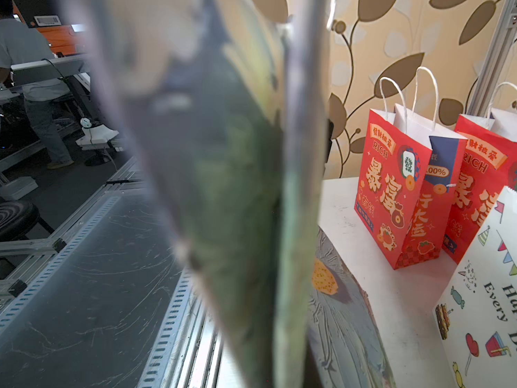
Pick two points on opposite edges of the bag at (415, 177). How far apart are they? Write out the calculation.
Physical span: about 20.8 cm
Edge pixels: (361, 166), (454, 186)
Apparent span = sqrt((454 - 361)^2 + (186 - 166)^2) = 95 px
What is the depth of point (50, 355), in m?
0.436
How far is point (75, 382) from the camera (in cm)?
39.9
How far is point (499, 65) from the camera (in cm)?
63.2
